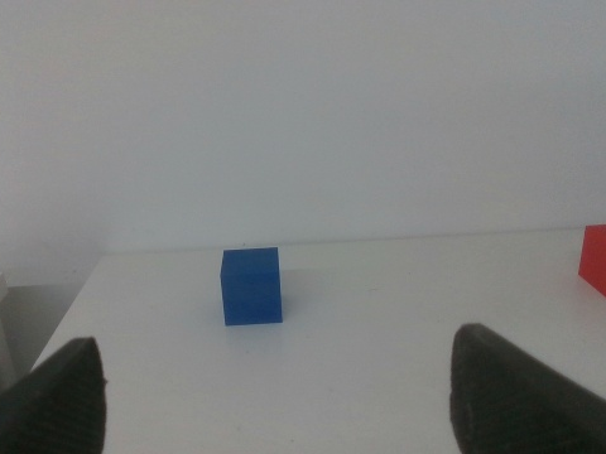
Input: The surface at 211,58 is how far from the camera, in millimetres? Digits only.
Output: 578
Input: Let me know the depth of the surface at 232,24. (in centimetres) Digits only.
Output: 56.7
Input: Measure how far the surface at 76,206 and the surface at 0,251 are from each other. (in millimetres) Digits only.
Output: 111
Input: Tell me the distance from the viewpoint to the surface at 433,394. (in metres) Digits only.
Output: 0.413
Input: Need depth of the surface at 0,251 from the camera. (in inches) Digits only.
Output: 25.6
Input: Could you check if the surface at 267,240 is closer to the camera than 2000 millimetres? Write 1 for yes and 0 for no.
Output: 1
